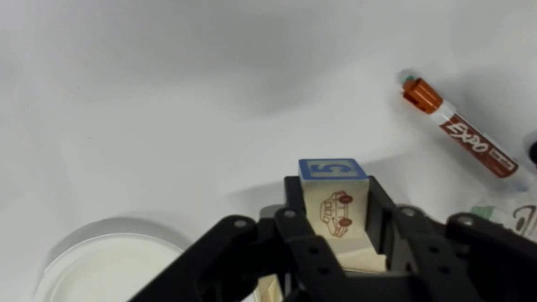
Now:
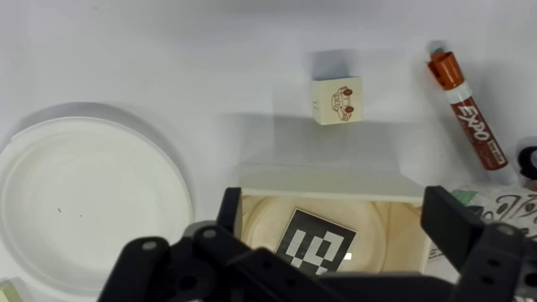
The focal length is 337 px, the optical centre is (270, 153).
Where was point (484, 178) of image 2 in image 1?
[500, 186]
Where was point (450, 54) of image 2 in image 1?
[420, 80]
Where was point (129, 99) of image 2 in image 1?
[136, 206]
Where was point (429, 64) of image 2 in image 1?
[404, 94]
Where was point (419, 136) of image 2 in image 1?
[418, 162]
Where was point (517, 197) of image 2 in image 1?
[533, 208]
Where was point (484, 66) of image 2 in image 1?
[460, 78]
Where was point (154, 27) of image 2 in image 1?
[141, 138]
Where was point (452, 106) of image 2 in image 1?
[441, 127]
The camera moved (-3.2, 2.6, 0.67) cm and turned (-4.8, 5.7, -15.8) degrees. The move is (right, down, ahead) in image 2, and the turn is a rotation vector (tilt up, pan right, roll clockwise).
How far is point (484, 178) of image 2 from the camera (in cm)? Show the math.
Same point in image 1: (500, 186)
Lens distortion: small
Corrected for the turn = (500, 186) rotated by (4.8, -5.7, 15.8) degrees = (440, 210)
Parallax in x = 440 - 484 = -44 px
Pixels from centre = 440 - 270 = 170 px
Depth = (focal length × move right - pixels from centre × move ahead) / parallax = (337 × (-3.2) - 170 × 0.67) / (-44) = (-1078.4 - 113.9) / (-44) = -1192.3 / (-44) = 27.1 cm
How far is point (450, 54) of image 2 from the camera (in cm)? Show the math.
Same point in image 1: (420, 80)
Lens distortion: small
Corrected for the turn = (420, 80) rotated by (4.8, -5.7, 15.8) degrees = (401, 92)
Parallax in x = 401 - 450 = -49 px
Pixels from centre = 401 - 270 = 131 px
Depth = (focal length × move right - pixels from centre × move ahead) / parallax = (337 × (-3.2) - 131 × 0.67) / (-49) = (-1078.4 - 87.77) / (-49) = -1166.17 / (-49) = 23.8 cm
